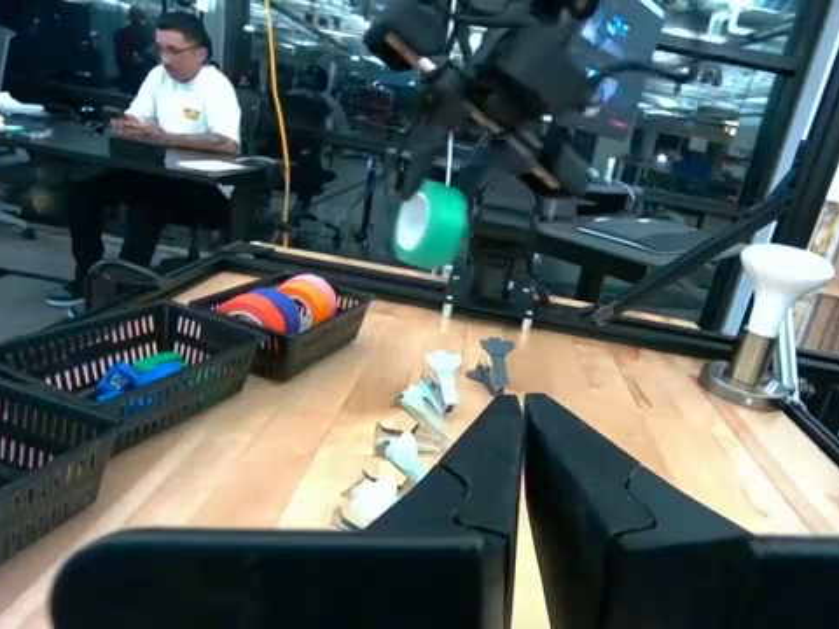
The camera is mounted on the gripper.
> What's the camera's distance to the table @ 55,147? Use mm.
1864 mm.
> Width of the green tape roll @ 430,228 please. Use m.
0.053 m.
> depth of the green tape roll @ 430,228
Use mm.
394 mm.
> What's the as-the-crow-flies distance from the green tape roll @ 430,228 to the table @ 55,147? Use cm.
205.6 cm.
